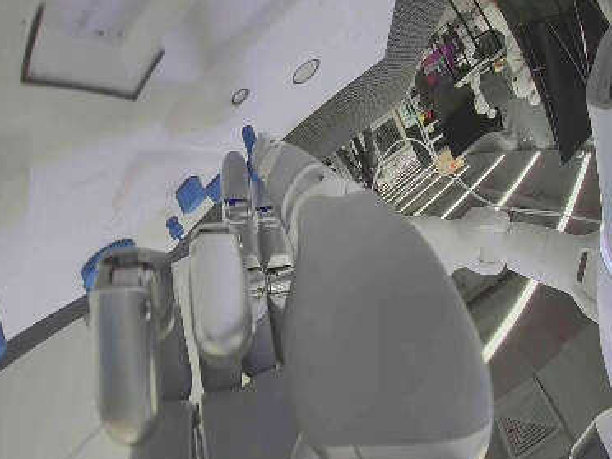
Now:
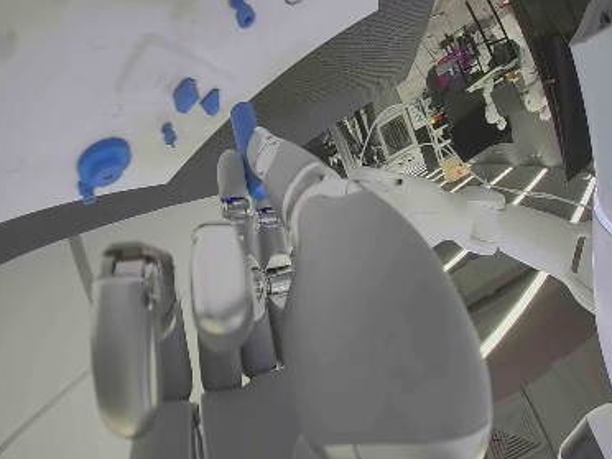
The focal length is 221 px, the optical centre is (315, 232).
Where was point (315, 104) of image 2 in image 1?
[315, 145]
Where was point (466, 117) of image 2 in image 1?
[456, 111]
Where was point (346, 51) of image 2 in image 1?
[349, 98]
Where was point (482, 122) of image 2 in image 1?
[472, 114]
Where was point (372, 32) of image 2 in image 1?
[376, 75]
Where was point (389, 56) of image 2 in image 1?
[389, 88]
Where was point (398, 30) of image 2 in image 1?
[401, 66]
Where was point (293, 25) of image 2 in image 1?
[300, 97]
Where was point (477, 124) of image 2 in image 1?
[468, 116]
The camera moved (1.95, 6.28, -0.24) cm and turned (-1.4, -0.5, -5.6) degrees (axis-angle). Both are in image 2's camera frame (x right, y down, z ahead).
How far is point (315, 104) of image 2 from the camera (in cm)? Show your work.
Same point in image 1: (315, 145)
Lens distortion: too large to triangulate
Depth ~ 42.6 cm
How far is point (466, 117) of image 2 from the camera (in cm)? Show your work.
Same point in image 1: (456, 111)
Lens distortion: too large to triangulate
Depth ~ 232.4 cm
